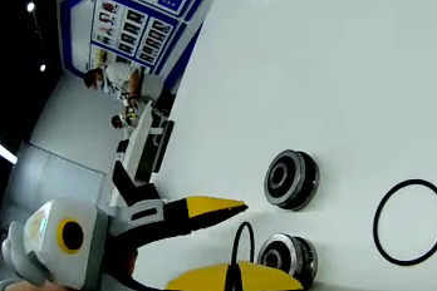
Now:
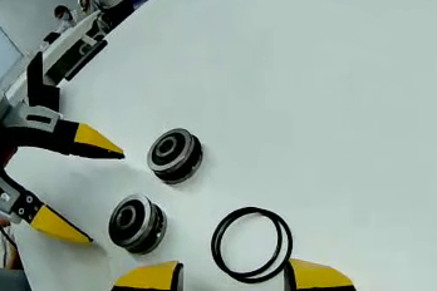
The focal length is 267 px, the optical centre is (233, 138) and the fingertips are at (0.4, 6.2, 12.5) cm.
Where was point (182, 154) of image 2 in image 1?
[297, 174]
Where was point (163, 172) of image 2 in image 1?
[288, 201]
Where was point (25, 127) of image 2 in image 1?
[135, 227]
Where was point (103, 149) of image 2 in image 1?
[223, 210]
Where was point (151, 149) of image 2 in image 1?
[265, 186]
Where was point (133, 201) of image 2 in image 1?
[272, 244]
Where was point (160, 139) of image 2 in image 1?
[269, 172]
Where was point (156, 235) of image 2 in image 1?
[309, 265]
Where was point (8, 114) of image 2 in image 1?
[111, 224]
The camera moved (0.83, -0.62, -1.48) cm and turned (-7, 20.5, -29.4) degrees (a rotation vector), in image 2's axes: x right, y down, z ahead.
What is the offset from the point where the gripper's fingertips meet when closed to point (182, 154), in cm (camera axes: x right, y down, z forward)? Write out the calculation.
In image 1: (297, 174)
Lens distortion: too large to triangulate
Estimated depth ≈ 19.0 cm
Right of the camera = (x − centre x) × depth ÷ focal length = (182 − 233) × 19.0 ÷ 267 = -3.6 cm
Down from the camera = (y − centre y) × depth ÷ focal length = (154 − 138) × 19.0 ÷ 267 = 1.1 cm
Offset = (right, down, depth) − fingertips = (-3.6, 1.1, 19.0) − (0.4, 6.2, 12.5) = (-4.0, -5.1, 6.5) cm
Between the fingers? no
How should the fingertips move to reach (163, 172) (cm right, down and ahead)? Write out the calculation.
In image 1: (288, 201)
Lens distortion: small
Without the rotation = (288, 201) rotated by (7, -20.5, 29.4) degrees = (166, 163)
Disparity in y = 163 − 172 = -9 px, too small to triangulate
Estimated depth ≈ 18.9 cm
Right of the camera ≈ -5.1 cm
Down from the camera ≈ 2.5 cm
Offset = (right, down, depth) − fingertips = (-5.1, 2.5, 18.9) − (0.4, 6.2, 12.5) = (-5.5, -3.7, 6.4) cm
Between the fingers? no
